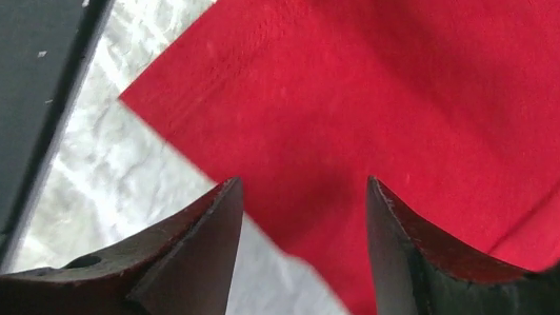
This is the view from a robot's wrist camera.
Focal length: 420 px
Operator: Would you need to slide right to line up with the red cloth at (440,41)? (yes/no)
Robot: Yes.
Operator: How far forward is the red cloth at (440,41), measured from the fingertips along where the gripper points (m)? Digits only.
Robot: 0.047
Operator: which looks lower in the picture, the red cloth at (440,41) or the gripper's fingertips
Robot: The gripper's fingertips.
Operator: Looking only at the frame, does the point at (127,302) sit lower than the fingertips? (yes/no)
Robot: Yes.
